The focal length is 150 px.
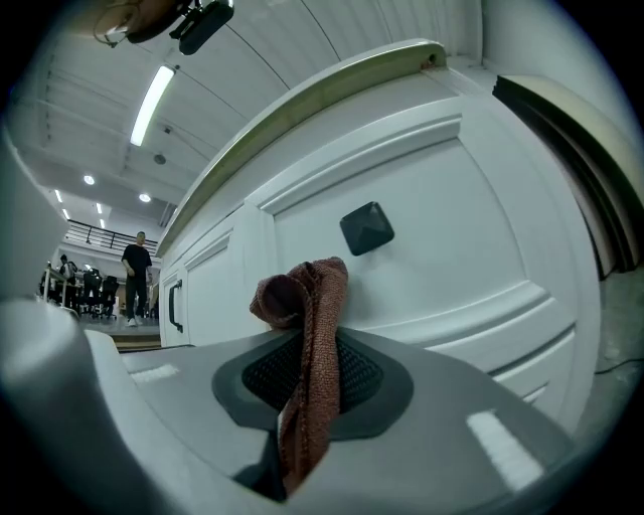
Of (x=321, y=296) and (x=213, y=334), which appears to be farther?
(x=213, y=334)

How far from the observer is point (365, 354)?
64 mm

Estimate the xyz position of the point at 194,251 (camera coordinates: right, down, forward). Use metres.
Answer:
(-0.274, 0.000, 0.272)

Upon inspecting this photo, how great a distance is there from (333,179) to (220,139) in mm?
2808

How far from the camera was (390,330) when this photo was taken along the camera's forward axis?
93mm

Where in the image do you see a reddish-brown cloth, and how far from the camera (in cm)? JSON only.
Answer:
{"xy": [305, 341], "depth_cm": 8.6}

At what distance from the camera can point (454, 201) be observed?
87mm

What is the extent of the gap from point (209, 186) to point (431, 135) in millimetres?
372

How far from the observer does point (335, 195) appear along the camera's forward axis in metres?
0.135

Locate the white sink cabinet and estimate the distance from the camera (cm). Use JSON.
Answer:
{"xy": [444, 221], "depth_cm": 9.0}

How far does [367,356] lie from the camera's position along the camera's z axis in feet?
0.203

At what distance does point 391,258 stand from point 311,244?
0.229 feet

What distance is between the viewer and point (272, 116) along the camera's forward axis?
6.80 inches

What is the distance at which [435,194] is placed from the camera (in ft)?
0.311

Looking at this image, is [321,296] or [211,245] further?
[211,245]

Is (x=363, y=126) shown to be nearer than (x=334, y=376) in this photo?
No

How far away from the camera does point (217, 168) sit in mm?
232

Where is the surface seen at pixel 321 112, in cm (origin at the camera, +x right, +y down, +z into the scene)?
(0.0, -20.1, 17.2)

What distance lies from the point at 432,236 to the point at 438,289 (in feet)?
0.119
